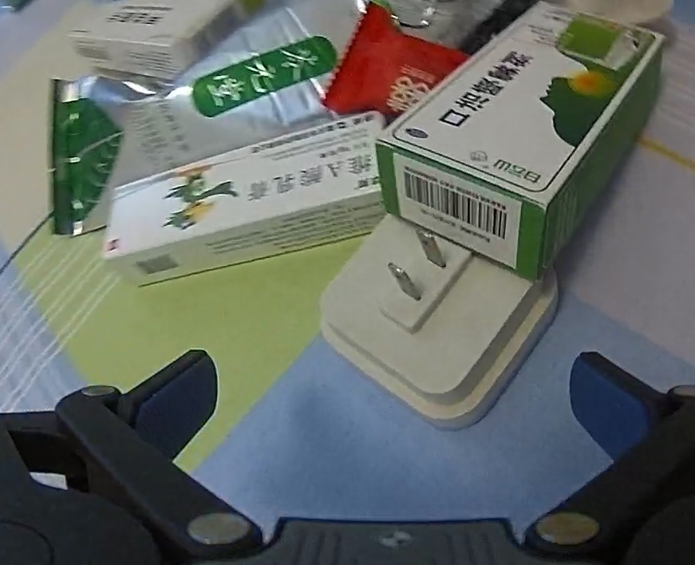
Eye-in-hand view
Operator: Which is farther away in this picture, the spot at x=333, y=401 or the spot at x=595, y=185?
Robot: The spot at x=333, y=401, by depth.
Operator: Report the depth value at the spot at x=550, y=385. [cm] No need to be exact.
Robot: Approximately 18 cm.
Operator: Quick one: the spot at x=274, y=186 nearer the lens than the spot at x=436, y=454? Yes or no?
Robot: No.
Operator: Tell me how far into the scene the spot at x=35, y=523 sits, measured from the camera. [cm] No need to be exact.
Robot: Depth: 6 cm.
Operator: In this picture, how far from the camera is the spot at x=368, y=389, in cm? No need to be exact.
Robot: That's 20 cm.
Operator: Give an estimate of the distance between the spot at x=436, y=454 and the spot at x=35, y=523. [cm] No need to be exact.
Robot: approx 14 cm
